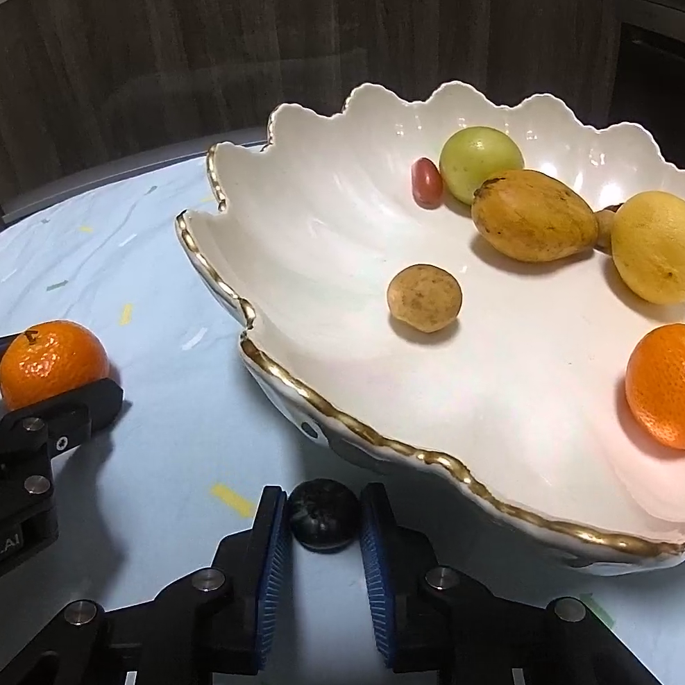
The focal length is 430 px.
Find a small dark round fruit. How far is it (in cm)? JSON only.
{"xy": [324, 510], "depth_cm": 11.4}
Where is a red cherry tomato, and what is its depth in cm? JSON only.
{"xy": [425, 175], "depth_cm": 21.8}
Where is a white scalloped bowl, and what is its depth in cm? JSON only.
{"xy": [509, 404], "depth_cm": 13.8}
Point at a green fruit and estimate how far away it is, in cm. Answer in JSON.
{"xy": [475, 153], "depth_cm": 19.1}
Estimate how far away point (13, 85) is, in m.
0.360
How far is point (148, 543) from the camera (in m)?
0.123
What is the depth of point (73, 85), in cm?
39.6
